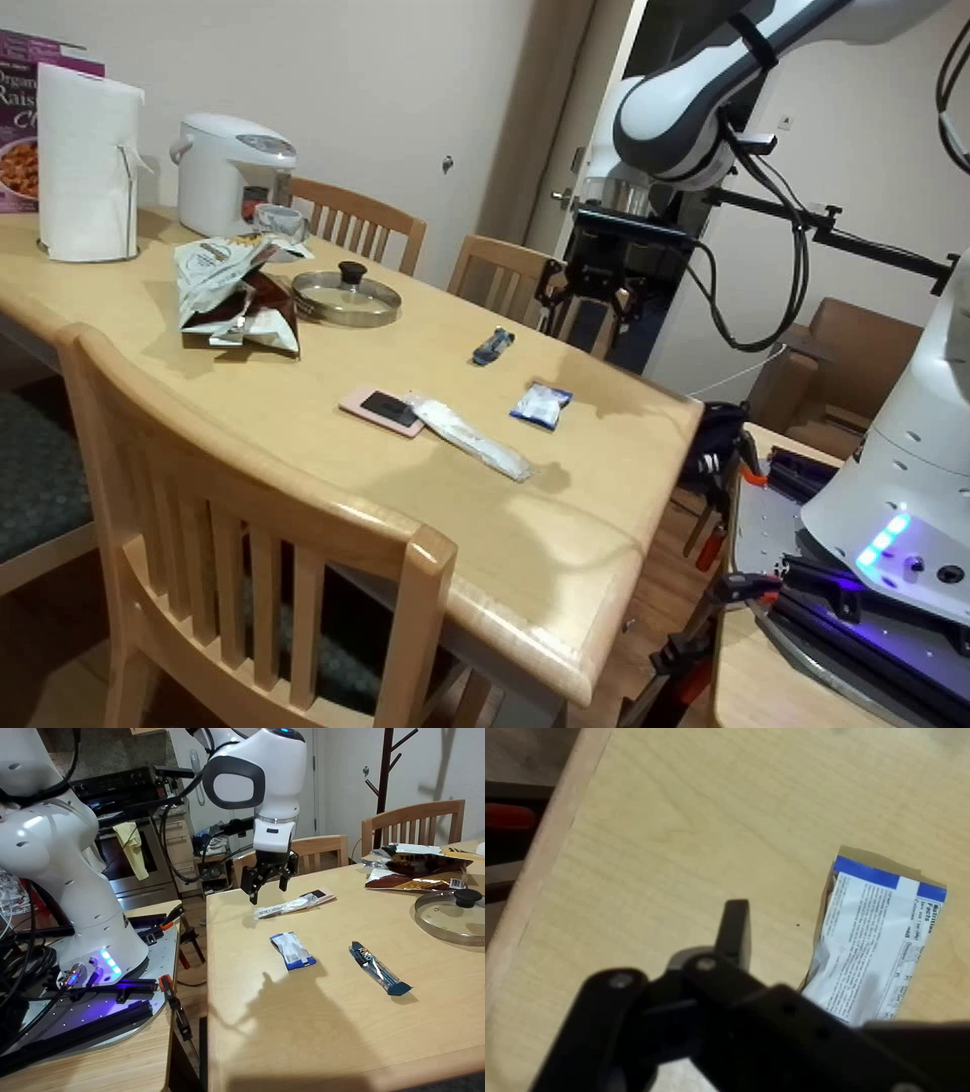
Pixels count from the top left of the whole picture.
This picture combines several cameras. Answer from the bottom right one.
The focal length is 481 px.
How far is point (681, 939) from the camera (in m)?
0.318
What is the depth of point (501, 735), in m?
1.114
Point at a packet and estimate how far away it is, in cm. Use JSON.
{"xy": [871, 939], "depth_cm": 30.4}
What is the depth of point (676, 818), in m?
0.310
